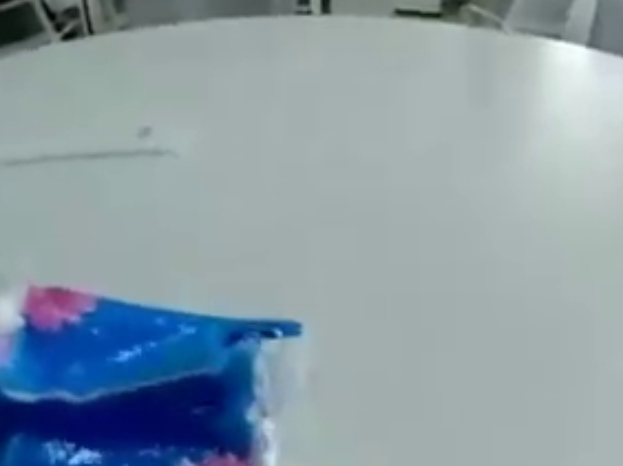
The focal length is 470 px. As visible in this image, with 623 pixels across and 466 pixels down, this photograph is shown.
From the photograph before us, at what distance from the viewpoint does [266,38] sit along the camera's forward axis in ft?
2.173

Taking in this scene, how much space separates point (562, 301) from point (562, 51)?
0.692 m

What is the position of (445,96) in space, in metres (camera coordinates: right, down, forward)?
(0.136, -0.140, 0.442)

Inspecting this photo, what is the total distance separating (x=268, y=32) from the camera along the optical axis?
699 millimetres

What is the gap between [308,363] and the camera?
0.183 m

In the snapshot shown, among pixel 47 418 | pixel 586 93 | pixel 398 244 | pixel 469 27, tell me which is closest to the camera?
pixel 47 418

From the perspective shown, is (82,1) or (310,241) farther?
(82,1)

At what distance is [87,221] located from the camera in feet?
0.888

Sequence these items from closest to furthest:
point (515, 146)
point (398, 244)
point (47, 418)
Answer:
point (47, 418) < point (398, 244) < point (515, 146)

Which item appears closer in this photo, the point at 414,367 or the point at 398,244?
the point at 414,367

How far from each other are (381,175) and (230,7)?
1.012 m

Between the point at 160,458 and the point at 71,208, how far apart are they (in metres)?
0.209

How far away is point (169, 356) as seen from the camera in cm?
16.2

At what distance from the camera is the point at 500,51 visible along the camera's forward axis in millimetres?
630

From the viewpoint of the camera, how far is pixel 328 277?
22.6 centimetres

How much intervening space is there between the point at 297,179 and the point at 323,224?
0.053 meters

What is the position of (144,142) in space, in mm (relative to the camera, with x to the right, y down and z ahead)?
(-137, -78, 364)

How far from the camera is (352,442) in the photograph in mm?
154

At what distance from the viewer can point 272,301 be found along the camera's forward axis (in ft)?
0.697

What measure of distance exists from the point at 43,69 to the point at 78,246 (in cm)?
60.1

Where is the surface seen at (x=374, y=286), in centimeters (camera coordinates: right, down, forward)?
(3.1, 2.5, 22.1)

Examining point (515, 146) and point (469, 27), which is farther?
point (469, 27)

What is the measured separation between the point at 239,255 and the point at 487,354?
0.434 feet
